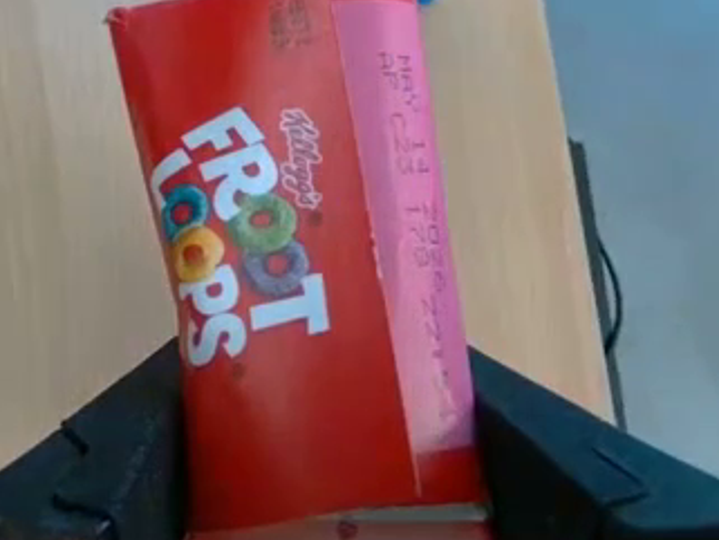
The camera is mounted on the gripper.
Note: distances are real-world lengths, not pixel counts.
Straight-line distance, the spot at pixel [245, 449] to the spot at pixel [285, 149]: 35 millimetres.
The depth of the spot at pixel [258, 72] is 87 millimetres.
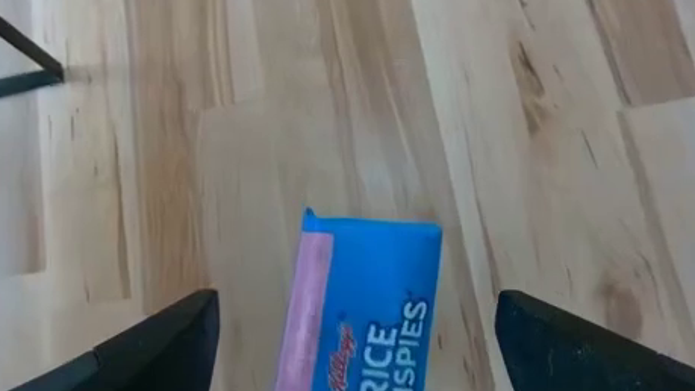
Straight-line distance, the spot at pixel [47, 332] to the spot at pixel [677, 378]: 279 millimetres.
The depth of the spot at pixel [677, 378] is 68 millimetres.
